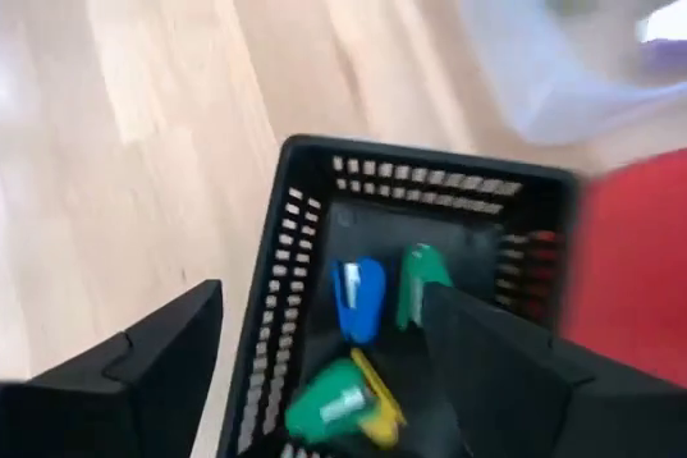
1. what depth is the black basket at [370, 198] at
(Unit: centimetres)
The camera is 21.1 centimetres from the black basket at [370, 198].
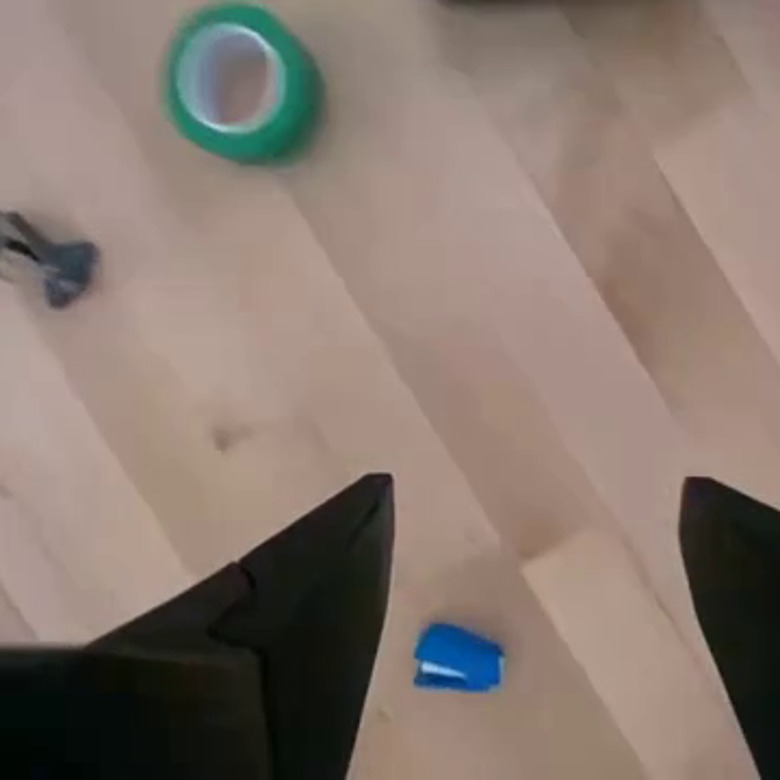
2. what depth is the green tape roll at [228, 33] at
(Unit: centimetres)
The camera is 28.8 centimetres from the green tape roll at [228, 33].
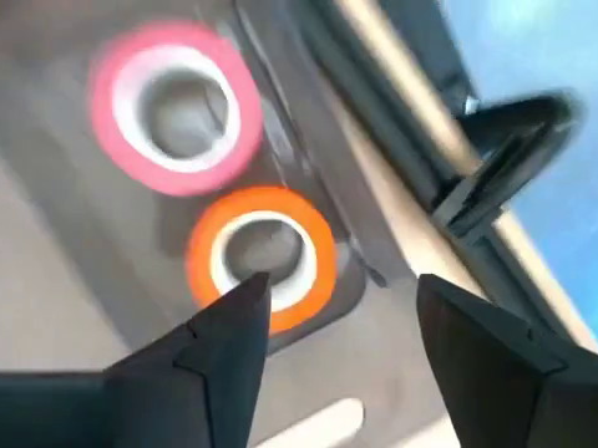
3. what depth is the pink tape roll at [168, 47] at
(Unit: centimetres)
The camera is 15.5 centimetres from the pink tape roll at [168, 47].
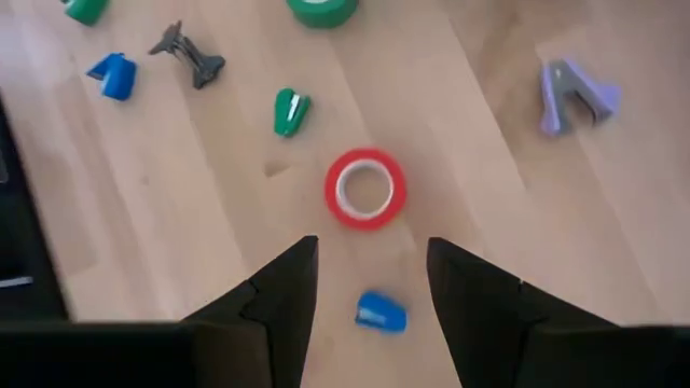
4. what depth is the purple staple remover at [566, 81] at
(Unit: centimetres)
The camera is 24.9 centimetres from the purple staple remover at [566, 81].
